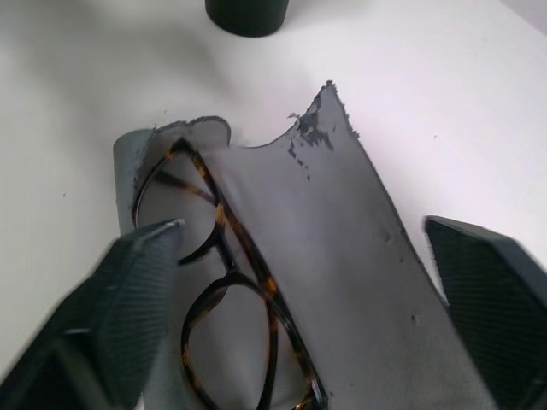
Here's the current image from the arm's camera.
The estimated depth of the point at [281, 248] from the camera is 16.2 cm.
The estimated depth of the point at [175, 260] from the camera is 9.6 cm.
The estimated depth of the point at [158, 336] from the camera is 8.0 cm.
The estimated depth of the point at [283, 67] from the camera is 23.3 cm.
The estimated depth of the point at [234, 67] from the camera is 22.6 cm.
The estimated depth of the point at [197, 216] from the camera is 16.4 cm.
